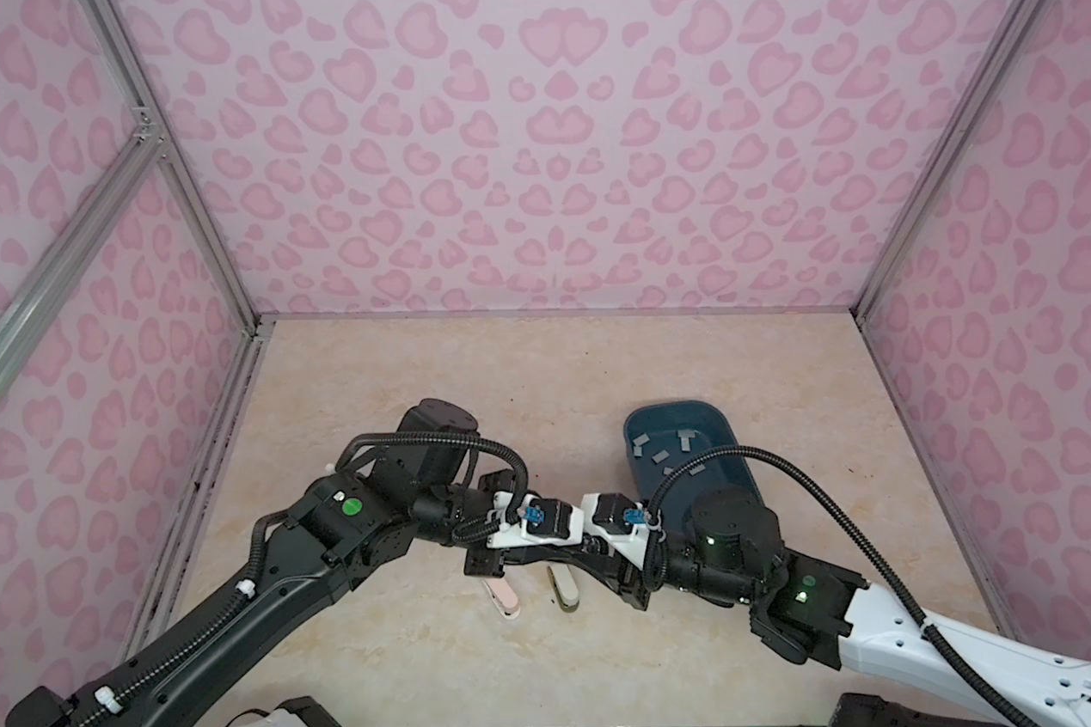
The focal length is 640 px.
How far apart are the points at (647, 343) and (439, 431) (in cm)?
72.0
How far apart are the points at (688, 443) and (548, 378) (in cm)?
26.5
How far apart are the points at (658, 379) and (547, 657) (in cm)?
50.9
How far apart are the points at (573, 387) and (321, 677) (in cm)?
58.7
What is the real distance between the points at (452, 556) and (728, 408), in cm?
52.5
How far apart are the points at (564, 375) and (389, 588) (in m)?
0.464
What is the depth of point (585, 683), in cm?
81.9
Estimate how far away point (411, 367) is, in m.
1.159
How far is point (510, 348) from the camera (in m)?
1.184
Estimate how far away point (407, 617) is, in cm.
87.5
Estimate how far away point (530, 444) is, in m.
1.050
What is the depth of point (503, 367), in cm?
116.0
